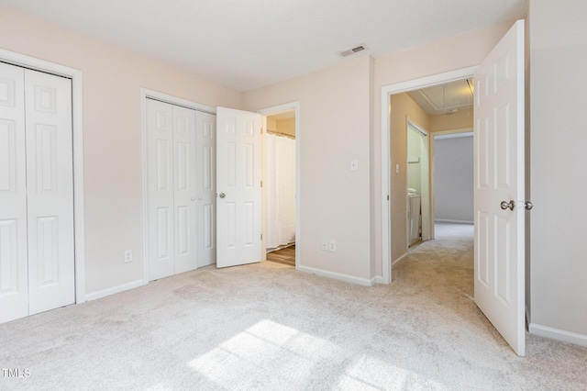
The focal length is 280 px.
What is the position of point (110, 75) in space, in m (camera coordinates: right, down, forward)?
(-1.74, -1.14, 2.63)

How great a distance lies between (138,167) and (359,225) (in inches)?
93.4

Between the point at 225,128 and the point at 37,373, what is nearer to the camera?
the point at 37,373

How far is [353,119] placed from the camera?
2.96m

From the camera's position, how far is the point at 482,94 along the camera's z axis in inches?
85.1

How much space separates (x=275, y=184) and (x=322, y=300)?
2535 millimetres

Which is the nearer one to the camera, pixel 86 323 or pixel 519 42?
pixel 519 42

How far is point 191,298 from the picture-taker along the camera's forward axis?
2541mm

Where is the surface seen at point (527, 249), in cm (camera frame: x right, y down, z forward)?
(168, 39, 200)

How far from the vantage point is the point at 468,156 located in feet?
25.4

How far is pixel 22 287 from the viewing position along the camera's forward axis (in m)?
2.18

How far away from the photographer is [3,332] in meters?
1.94

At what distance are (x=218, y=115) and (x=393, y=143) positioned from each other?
228cm

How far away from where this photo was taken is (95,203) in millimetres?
2539

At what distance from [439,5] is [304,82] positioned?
1.59 m

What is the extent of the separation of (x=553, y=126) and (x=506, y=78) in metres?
0.46

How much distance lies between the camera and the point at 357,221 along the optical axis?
9.70 ft

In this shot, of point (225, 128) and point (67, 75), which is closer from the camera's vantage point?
point (67, 75)

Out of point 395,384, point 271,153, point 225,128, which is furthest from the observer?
point 271,153

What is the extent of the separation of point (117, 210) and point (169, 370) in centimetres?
176

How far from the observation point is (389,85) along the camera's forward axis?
9.47ft

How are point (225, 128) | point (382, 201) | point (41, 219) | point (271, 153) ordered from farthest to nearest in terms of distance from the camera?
point (271, 153) > point (225, 128) > point (382, 201) > point (41, 219)

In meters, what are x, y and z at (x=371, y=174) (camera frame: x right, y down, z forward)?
(0.83, -0.22, 2.93)
